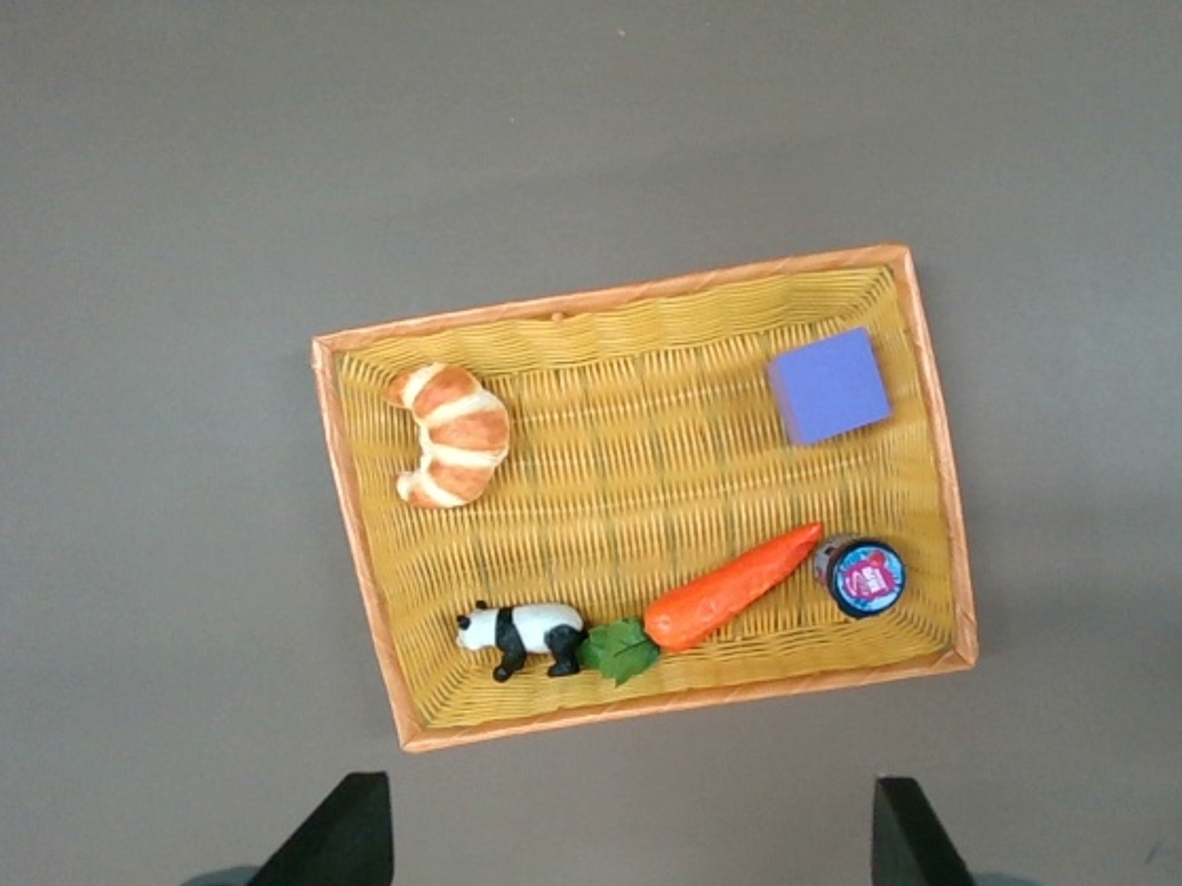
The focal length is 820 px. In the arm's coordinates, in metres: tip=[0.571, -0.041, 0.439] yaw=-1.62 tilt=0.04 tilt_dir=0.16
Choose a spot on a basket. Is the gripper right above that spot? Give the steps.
Basket: pixel (650, 466)
Where the gripper would land: (675, 573)
Error right in the image ≈ -0.017 m
Error up in the image ≈ 0.078 m
Image right, in the arm's axes = (cos(yaw), sin(yaw)) = (cos(-1.62), sin(-1.62)) = (-0.049, -0.999)
Image up, in the arm's axes = (-sin(yaw), cos(yaw)) = (0.999, -0.049)
Move = error right · image right + error up · image up = -0.017 · (-0.049, -0.999) + 0.078 · (0.999, -0.049) = (0.079, 0.013) m
Target = tip + move = (0.571, -0.041) + (0.079, 0.013) = (0.650, -0.028) m
Distance to move = √(0.079² + 0.013²) = 0.080 m
Lined up (within 0.02 m)? 0.080 ≥ 0.02, so no
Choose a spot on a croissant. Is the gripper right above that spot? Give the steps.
Croissant: pixel (462, 417)
Where the gripper would land: (675, 573)
Error right in the image ≈ -0.139 m
Error up in the image ≈ 0.112 m
Image right, in the arm's axes = (cos(yaw), sin(yaw)) = (cos(-1.62), sin(-1.62)) = (-0.049, -0.999)
Image up, in the arm's axes = (-sin(yaw), cos(yaw)) = (0.999, -0.049)
Move = error right · image right + error up · image up = -0.139 · (-0.049, -0.999) + 0.112 · (0.999, -0.049) = (0.119, 0.133) m
Target = tip + move = (0.571, -0.041) + (0.119, 0.133) = (0.690, 0.092) m
Distance to move = √(0.119² + 0.133²) = 0.178 m
Lined up (within 0.02 m)? 0.178 ≥ 0.02, so no
